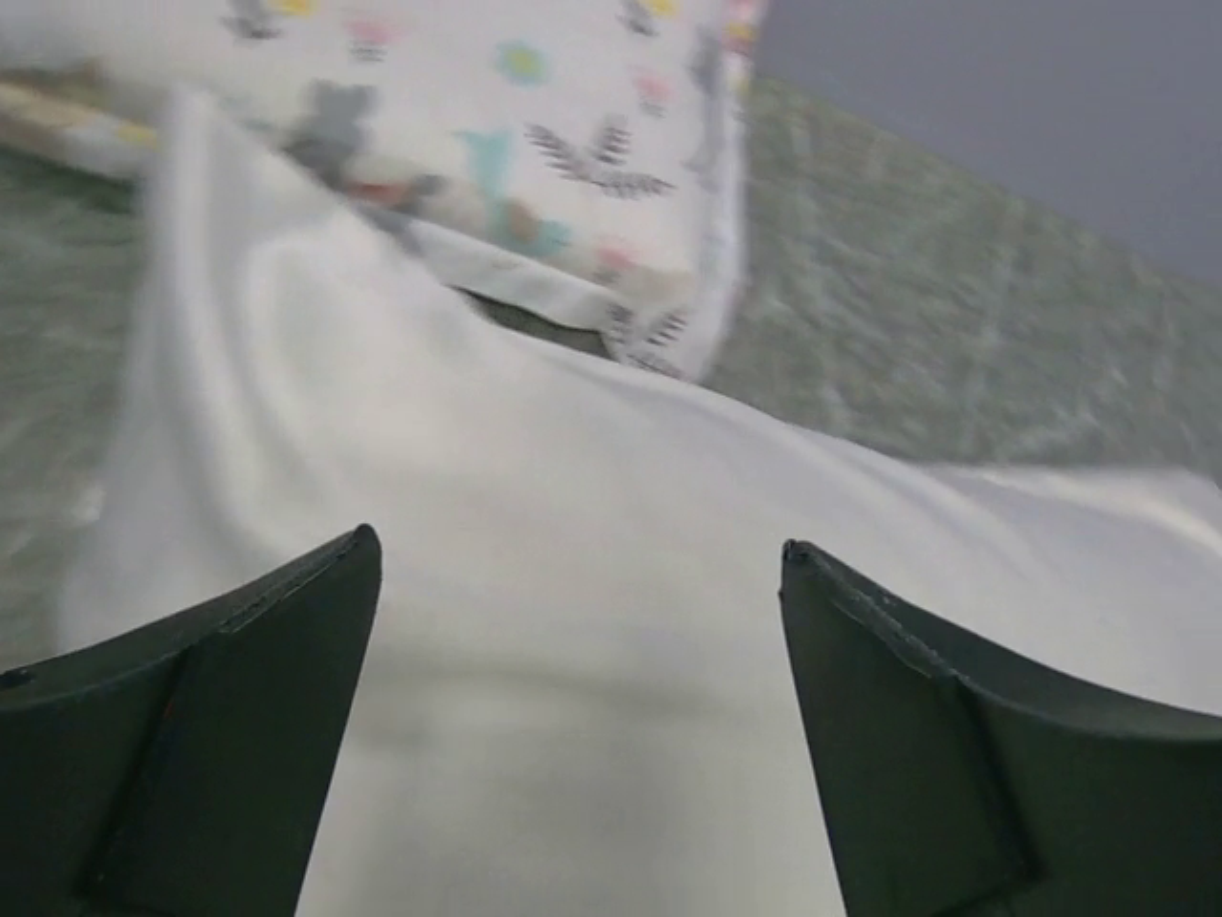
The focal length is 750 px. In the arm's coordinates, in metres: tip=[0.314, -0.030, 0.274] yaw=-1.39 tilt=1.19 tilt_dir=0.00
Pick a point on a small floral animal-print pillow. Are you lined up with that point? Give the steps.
Small floral animal-print pillow: at (535, 115)
Going straight down, the gripper lands at: (465, 594)
Gap right in the image ~ 0.036 m
Gap up in the image ~ 0.246 m
Image right, in the arm's axes = (cos(yaw), sin(yaw)) = (cos(-1.39), sin(-1.39)) = (0.180, -0.984)
Image up, in the arm's axes = (-sin(yaw), cos(yaw)) = (0.984, 0.180)
Move = gap right * image right + gap up * image up = 0.036 * (0.180, -0.984) + 0.246 * (0.984, 0.180) = (0.249, 0.009) m
Target = tip + move = (0.314, -0.030) + (0.249, 0.009) = (0.563, -0.021) m
Length of the move = sqrt(0.249**2 + 0.009**2) = 0.249 m
Lined up (within 0.02 m)? 0.249 >= 0.02, so no
